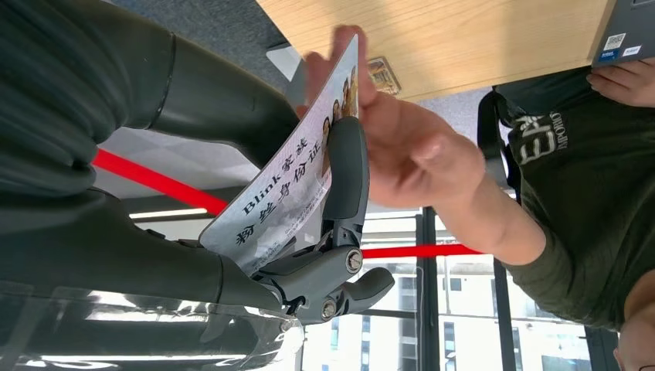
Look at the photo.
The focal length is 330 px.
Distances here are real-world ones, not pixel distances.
The segment joining pixel (391, 342) and pixel (455, 263) has a length of 1.0 metres.
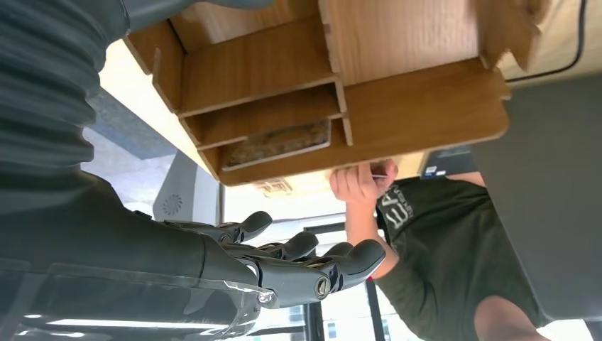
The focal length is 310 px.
The segment joining the tray at (426, 106) and pixel (292, 130) has a length of 0.1 metres.
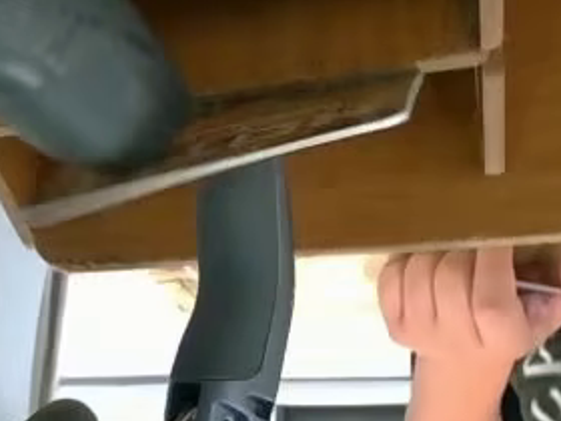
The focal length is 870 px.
The segment joining pixel (555, 299) and pixel (517, 117) has a length of 0.3 metres.
